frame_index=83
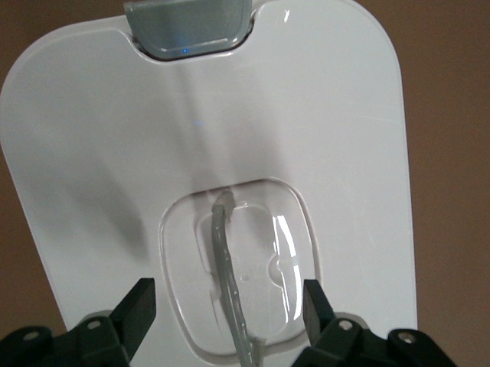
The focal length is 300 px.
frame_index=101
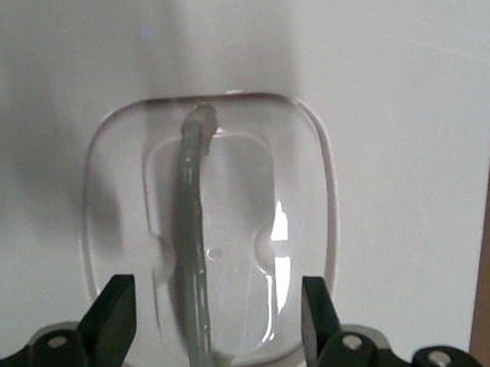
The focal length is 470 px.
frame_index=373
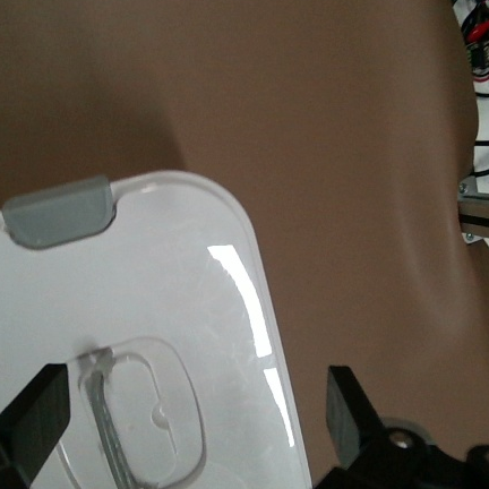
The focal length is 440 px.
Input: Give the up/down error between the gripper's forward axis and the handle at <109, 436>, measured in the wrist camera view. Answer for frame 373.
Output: 9.2 centimeters down.
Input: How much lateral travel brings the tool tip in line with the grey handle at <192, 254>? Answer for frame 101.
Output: 1.0 centimeters left.
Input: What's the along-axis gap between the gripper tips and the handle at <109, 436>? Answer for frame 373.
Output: 12.1 centimeters.
